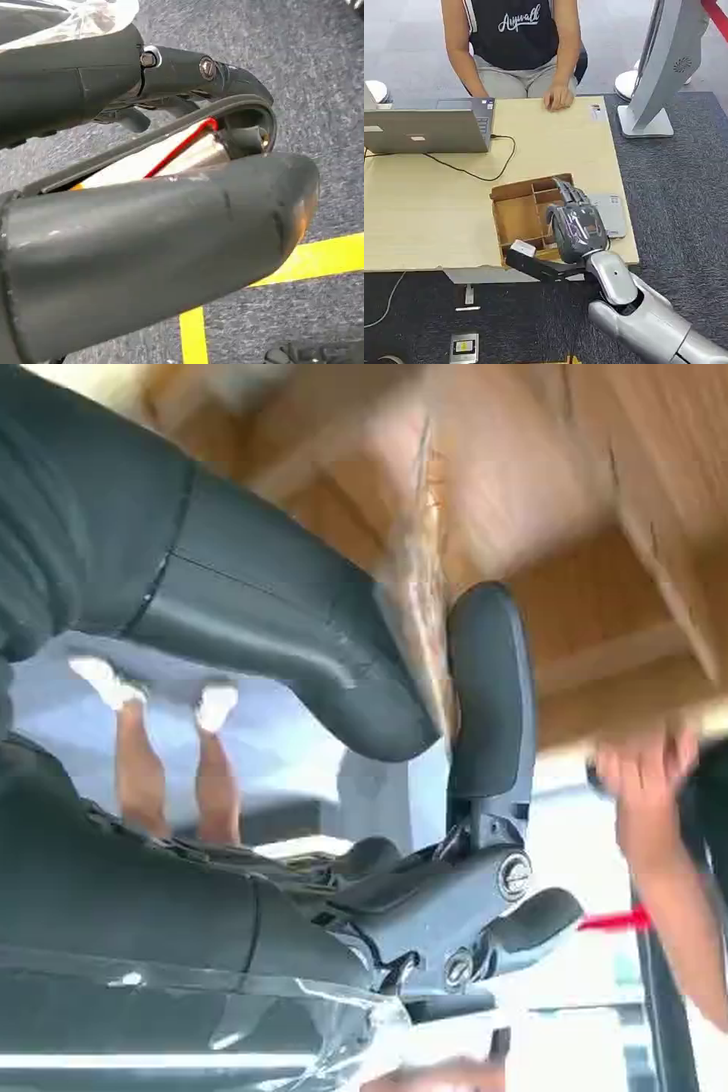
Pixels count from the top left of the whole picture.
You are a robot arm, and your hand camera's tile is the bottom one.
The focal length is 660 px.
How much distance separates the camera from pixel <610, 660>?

Estimated at 220 millimetres.

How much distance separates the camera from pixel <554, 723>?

Estimated at 255 millimetres.

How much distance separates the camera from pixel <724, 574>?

Estimated at 227 millimetres.

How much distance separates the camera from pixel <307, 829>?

Estimated at 3067 millimetres.

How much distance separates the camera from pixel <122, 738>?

Estimated at 1873 millimetres.

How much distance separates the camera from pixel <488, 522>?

Estimated at 240 millimetres.

